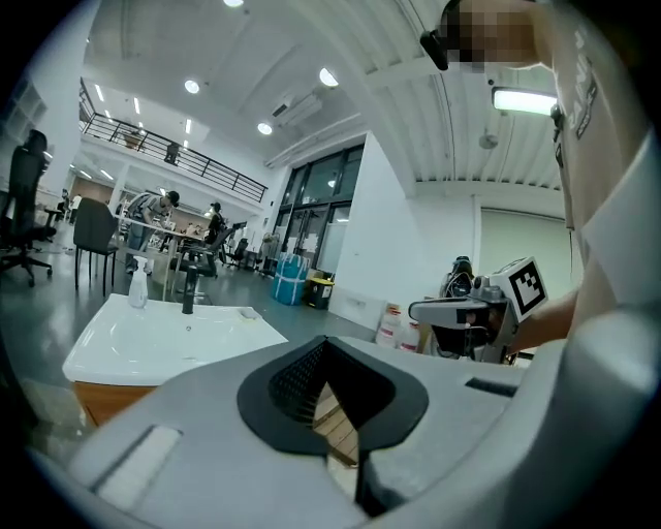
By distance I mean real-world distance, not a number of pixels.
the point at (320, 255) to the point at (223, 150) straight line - 570 centimetres.
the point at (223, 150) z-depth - 458 centimetres.
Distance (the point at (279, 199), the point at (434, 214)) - 529 centimetres.
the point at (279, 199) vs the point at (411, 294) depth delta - 342 centimetres.
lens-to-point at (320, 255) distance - 406 centimetres.
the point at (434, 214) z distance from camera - 223 centimetres.
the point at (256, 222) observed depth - 617 centimetres.
